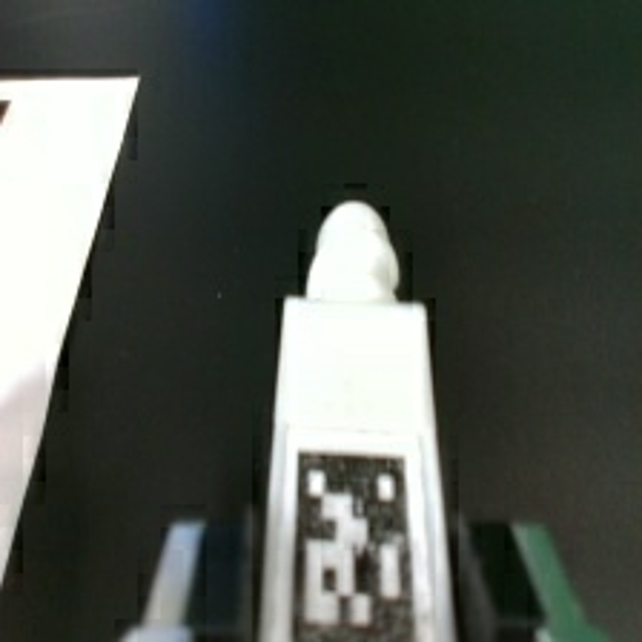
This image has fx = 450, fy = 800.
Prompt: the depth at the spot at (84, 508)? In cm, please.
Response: 11.2

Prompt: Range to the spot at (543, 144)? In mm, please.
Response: 170

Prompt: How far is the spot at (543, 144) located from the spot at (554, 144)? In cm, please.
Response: 0.4

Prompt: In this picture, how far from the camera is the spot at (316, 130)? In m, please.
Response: 0.175

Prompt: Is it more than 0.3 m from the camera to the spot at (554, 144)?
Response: No

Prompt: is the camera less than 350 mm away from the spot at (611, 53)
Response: Yes

